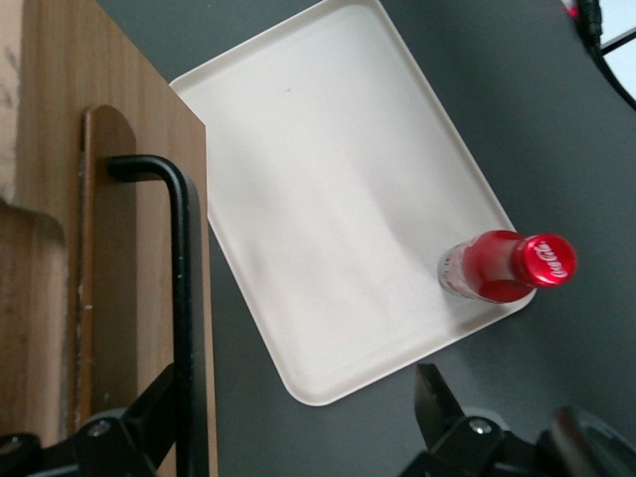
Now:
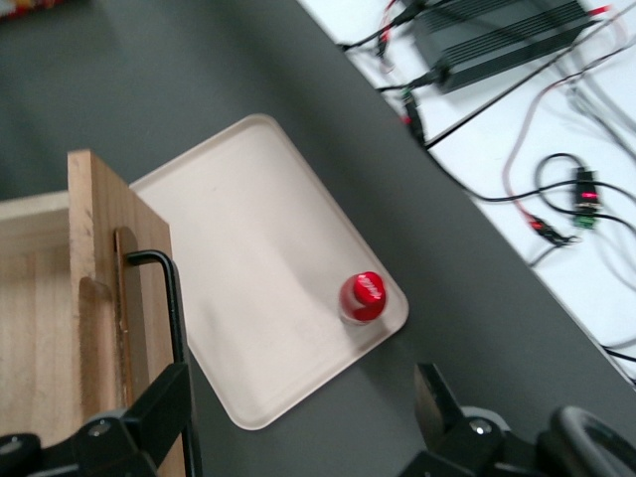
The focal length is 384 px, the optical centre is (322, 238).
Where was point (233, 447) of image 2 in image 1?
[285, 420]
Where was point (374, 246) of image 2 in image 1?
[499, 191]
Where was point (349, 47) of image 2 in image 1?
out of view
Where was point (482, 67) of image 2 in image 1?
out of view
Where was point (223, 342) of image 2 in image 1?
[283, 291]
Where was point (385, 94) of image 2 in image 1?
out of view
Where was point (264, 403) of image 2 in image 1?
[329, 375]
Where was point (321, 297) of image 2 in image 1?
[417, 251]
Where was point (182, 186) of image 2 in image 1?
[247, 82]
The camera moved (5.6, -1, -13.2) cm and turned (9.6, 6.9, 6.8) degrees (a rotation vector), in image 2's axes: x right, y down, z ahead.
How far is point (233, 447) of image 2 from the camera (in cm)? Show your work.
Match in image 1: (285, 420)
Lens distortion: small
Corrected for the turn = (285, 420) rotated by (-9.6, -6.9, -6.8) degrees = (260, 517)
Disparity in y = 517 - 447 = 70 px
Pixels from centre = 517 - 238 = 279 px
Depth = (focal length * move down - pixels from centre * move ahead) / disparity = (384 * (-1) - 279 * (-13.2)) / 70 = (-384 - (-3682.8)) / 70 = 3298.8 / 70 = 47.1 cm
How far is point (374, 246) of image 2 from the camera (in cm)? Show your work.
Match in image 1: (499, 191)
Lens distortion: small
Corrected for the turn = (499, 191) rotated by (-9.6, -6.9, -6.8) degrees = (442, 239)
Disparity in x = 442 - 374 = 68 px
Pixels from centre = 442 - 322 = 120 px
Depth = (focal length * move right - pixels from centre * move ahead) / disparity = (384 * 5.6 - 120 * (-13.2)) / 68 = (2150.4 - (-1584)) / 68 = 3734.4 / 68 = 54.9 cm
